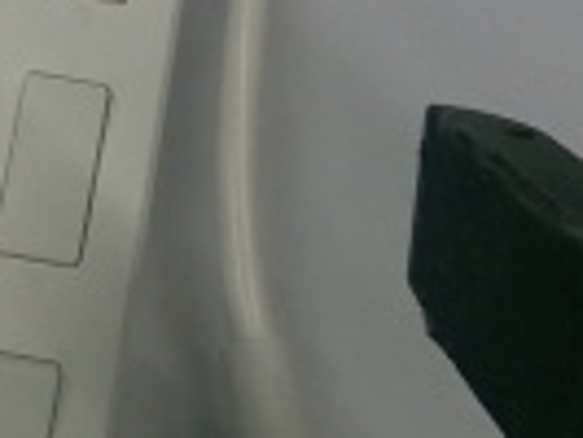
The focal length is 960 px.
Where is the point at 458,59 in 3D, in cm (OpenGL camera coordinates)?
(3.1, 3.2, -19.4)

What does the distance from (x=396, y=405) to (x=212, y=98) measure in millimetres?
63

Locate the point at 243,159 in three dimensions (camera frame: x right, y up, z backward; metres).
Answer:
(-0.008, 0.010, -0.157)

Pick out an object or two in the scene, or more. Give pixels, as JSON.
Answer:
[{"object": "white cable", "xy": [243, 102]}]

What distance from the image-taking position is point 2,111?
0.145 meters

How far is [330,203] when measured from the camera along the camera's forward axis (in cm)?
18.2

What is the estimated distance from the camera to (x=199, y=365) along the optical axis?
0.170m

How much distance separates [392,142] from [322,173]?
1.5 cm

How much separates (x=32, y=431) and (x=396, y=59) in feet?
0.327

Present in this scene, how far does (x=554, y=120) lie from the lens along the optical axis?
0.197 m

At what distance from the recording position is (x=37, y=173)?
0.145 meters

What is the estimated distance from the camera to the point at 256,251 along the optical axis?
155 mm

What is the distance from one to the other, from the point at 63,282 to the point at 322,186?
0.058 metres

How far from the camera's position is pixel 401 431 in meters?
0.178

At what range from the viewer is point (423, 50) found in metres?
0.192
